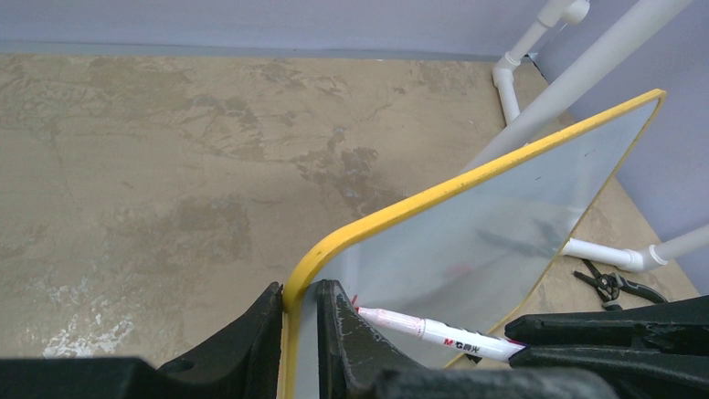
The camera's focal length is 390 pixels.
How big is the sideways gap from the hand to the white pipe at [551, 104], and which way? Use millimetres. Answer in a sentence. The side offset from the fingertips to the white pipe at [551, 104] works out to 204 millimetres to the right.
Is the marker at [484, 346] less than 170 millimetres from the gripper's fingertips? yes
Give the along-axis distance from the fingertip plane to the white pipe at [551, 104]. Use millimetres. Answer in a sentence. The remaining forward travel before the fingers are even with the white pipe at [551, 104] is 221 millimetres.
